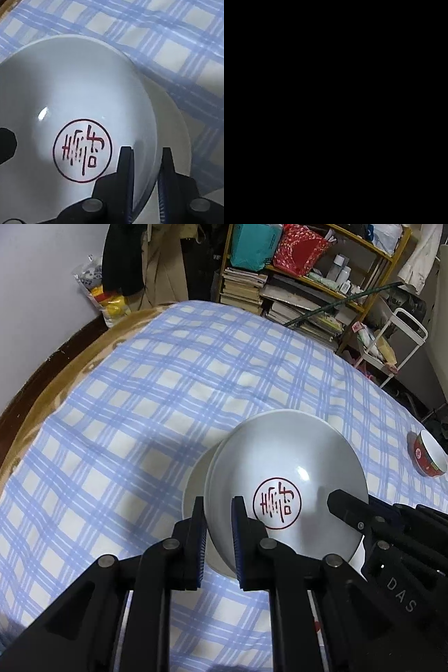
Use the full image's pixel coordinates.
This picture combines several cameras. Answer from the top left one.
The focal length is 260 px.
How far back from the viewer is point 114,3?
0.989ft

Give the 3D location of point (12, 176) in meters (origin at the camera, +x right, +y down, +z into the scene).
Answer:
(-0.064, 0.042, 0.154)

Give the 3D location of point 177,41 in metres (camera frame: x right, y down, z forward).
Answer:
(0.067, -0.072, 0.254)

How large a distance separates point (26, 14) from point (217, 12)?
0.279 m

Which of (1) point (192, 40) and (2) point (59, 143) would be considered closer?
(2) point (59, 143)

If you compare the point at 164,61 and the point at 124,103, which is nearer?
the point at 124,103

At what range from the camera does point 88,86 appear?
0.503 ft

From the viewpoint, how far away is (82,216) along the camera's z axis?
0.078m

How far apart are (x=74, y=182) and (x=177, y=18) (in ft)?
0.673

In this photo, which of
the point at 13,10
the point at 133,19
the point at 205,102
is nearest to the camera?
the point at 205,102

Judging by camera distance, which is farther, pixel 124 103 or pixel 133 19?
pixel 133 19

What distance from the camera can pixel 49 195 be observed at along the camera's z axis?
158 millimetres

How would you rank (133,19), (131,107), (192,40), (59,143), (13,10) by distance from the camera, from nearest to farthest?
(131,107), (59,143), (192,40), (133,19), (13,10)

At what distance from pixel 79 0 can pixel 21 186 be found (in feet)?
0.851

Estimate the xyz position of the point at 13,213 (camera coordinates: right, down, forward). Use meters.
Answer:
(-0.060, 0.060, 0.138)

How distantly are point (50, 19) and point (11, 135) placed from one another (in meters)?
0.235

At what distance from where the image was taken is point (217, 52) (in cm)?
23.7

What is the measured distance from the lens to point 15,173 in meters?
0.157

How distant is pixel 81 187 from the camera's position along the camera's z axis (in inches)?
6.11

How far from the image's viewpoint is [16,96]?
15.7 centimetres

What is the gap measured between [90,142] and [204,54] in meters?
0.154

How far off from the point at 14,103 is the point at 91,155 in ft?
0.194

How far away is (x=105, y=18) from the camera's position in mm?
296
